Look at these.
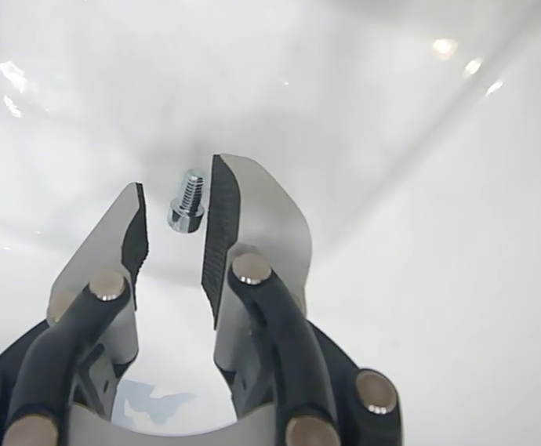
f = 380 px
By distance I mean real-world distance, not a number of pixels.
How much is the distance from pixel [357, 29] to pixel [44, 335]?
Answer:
I get 12.1 centimeters.
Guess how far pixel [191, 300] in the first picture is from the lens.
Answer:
It's about 19.6 centimeters away.
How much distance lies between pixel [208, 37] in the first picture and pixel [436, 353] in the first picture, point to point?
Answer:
Roughly 22.2 centimeters.
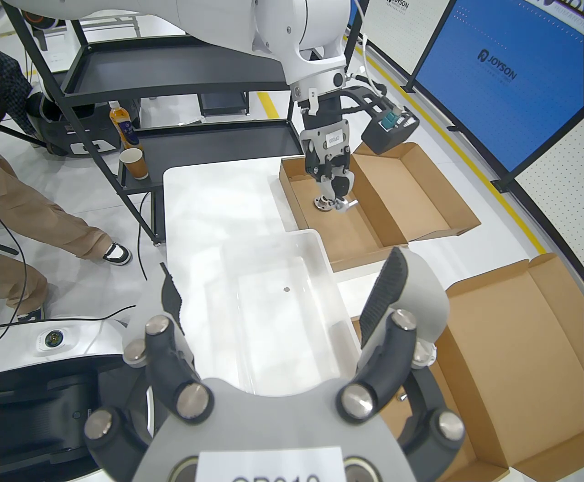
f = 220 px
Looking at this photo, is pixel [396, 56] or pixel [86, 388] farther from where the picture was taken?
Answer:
Pixel [396, 56] is further.
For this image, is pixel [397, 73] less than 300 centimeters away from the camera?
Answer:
Yes
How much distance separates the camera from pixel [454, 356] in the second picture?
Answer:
Looks like 39.9 centimeters.
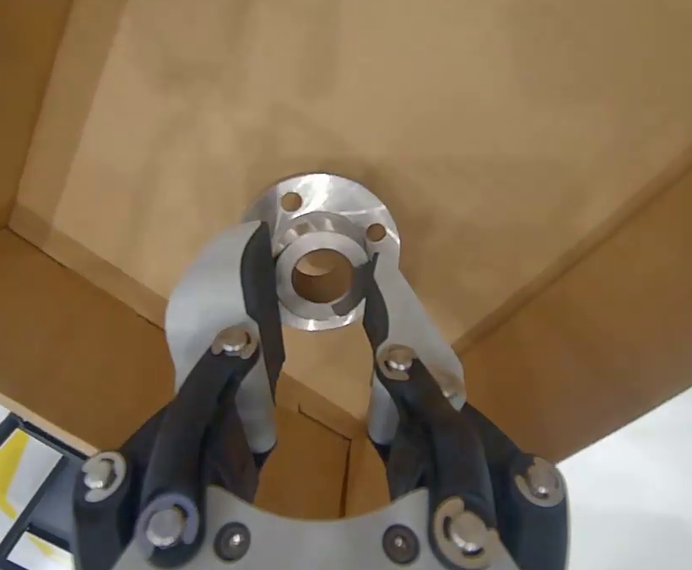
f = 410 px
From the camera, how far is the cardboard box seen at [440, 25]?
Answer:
It's roughly 12.1 centimeters from the lens.
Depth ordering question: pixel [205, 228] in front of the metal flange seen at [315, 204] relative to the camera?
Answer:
No
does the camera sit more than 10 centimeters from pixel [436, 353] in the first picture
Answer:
Yes
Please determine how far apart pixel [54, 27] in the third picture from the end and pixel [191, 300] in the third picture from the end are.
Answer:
Close to 14.2 centimeters.
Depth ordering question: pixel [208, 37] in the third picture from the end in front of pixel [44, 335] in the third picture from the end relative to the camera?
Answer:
No
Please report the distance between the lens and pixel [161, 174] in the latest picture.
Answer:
That's 14.8 centimeters.
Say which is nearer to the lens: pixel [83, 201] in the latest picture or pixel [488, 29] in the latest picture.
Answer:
Should be pixel [488, 29] in the latest picture.
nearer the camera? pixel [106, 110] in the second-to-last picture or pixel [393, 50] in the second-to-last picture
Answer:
Pixel [106, 110] in the second-to-last picture.
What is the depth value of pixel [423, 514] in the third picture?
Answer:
Maybe 6.7 centimeters.
